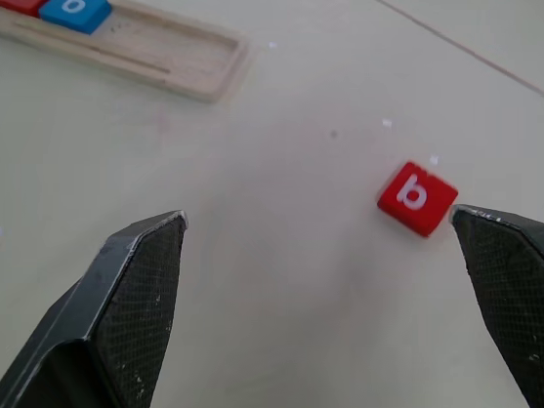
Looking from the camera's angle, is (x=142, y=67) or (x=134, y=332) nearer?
(x=134, y=332)

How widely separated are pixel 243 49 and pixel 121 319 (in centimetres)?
21.1

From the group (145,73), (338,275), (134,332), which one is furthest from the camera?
(145,73)

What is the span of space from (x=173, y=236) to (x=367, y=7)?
24.6 cm

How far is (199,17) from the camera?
9.89 inches

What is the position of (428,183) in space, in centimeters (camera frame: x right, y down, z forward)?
(7.6, -1.0, 18.4)

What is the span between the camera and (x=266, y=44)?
244 millimetres

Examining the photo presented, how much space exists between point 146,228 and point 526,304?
7.6 centimetres

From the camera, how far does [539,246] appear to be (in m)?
0.068

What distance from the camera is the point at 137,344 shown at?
0.069 meters

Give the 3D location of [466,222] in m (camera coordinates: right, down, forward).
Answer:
(0.049, 0.005, 0.095)

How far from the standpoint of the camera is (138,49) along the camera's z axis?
236 millimetres

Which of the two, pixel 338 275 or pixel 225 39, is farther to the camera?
pixel 225 39

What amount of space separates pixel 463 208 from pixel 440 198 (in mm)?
87

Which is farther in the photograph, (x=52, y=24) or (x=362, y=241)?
(x=52, y=24)

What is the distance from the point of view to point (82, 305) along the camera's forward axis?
6.1 centimetres

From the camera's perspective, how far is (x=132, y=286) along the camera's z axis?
0.069 m

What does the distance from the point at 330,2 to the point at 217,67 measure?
0.103 m

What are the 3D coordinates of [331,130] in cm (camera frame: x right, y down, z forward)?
(3.3, -4.1, 21.2)

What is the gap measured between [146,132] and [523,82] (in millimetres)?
231

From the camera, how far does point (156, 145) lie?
202mm

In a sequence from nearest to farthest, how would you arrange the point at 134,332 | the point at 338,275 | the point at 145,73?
the point at 134,332 < the point at 338,275 < the point at 145,73

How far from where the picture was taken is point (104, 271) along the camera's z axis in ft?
0.220
